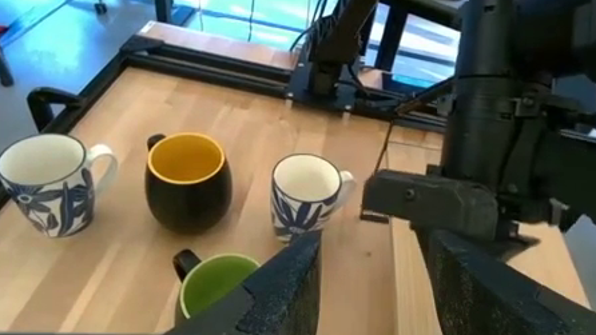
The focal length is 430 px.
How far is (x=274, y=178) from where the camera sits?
1.736ft

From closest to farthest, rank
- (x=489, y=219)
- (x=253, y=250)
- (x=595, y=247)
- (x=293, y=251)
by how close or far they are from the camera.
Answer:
(x=293, y=251) → (x=489, y=219) → (x=253, y=250) → (x=595, y=247)

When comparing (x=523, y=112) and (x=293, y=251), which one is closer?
(x=293, y=251)

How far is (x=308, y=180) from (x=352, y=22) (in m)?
0.27

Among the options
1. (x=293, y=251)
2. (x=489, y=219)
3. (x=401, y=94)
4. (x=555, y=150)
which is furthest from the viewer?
(x=401, y=94)

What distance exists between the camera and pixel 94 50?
2.43 m

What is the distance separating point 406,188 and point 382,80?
73.1 cm

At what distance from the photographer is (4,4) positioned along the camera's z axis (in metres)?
2.63

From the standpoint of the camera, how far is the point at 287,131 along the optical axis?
0.76 m

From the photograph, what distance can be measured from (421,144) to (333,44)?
0.803 feet

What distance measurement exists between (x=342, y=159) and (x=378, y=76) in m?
0.26

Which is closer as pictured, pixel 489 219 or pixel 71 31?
pixel 489 219

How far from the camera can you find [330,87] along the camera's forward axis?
799 mm

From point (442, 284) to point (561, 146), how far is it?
0.18 metres

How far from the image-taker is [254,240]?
58.8cm

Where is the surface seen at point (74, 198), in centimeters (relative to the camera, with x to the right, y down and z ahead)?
(-25.3, 3.5, 51.1)

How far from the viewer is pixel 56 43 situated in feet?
7.97

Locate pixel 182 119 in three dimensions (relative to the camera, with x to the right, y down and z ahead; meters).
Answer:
(-0.193, -0.081, 0.749)

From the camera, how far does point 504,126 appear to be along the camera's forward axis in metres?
0.24

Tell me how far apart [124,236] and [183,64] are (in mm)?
391

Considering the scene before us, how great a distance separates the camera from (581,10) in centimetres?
17.9

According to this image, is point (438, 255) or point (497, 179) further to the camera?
point (497, 179)

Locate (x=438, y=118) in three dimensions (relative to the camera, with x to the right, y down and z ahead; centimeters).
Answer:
(27.8, -9.7, 83.1)
